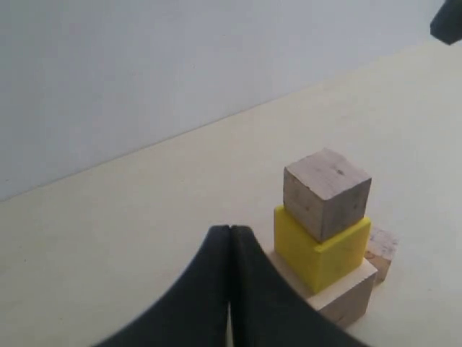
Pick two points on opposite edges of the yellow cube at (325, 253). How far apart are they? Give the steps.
Actual span ≈ 8.3 cm
Edge pixels: (274, 246), (362, 258)
Span in the image = √((362 - 274)² + (258 - 246)²) = 89 px
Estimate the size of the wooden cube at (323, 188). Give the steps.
Actual span ≈ 7.2 cm
Edge pixels: (297, 161), (356, 222)
Span in the image = √((356 - 297)² + (222 - 161)²) = 85 px
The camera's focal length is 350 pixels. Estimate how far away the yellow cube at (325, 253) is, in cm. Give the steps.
Depth = focal length · actual span / span in the image = 350 · 8.3 / 89 = 32.6 cm
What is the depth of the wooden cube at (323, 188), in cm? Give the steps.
Depth = focal length · actual span / span in the image = 350 · 7.2 / 85 = 29.6 cm
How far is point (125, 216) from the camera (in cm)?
54.3
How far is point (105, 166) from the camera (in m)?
0.646
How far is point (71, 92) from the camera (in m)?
0.566
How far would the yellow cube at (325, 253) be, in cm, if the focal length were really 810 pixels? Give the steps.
Depth = focal length · actual span / span in the image = 810 · 8.3 / 89 = 75.5 cm
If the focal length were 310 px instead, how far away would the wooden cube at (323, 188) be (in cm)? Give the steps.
Depth = focal length · actual span / span in the image = 310 · 7.2 / 85 = 26.3 cm
